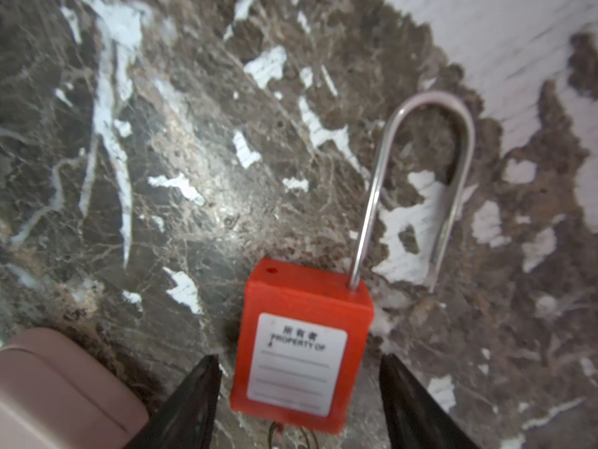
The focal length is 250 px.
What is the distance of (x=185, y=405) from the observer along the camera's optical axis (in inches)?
2.72

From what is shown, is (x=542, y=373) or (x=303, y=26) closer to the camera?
(x=303, y=26)

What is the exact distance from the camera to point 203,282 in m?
0.097

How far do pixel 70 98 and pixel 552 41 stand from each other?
0.483ft

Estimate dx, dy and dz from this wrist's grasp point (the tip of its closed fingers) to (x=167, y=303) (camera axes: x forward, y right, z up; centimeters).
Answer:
(0.6, -5.1, 2.1)

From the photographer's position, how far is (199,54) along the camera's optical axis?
0.077 m

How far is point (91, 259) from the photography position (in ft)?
0.321

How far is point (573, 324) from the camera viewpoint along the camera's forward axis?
9.0cm

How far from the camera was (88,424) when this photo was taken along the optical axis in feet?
0.302

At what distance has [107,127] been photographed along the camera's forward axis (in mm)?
85

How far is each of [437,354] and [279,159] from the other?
91 mm

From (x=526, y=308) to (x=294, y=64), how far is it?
11.1cm

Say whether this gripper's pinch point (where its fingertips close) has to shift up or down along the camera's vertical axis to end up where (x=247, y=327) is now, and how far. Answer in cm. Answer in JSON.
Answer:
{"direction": "up", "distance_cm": 2.1}

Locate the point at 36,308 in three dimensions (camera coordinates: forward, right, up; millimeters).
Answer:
(106, -112, -33)

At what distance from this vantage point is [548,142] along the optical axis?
0.076 m

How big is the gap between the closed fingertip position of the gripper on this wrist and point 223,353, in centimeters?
3.2

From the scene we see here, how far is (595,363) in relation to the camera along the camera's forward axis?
93mm

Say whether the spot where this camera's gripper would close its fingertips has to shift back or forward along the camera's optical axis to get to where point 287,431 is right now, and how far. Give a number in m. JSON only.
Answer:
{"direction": "forward", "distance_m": 0.019}

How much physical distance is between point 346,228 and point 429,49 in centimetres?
5.5

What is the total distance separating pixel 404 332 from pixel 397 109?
2.93 inches

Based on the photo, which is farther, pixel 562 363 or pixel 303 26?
pixel 562 363

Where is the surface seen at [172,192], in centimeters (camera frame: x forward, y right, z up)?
(8.9, -4.5, 1.1)

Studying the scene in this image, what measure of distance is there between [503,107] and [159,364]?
15.4 cm

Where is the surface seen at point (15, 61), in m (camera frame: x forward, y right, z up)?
(0.081, -0.092, 0.050)

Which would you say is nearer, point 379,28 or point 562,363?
point 379,28
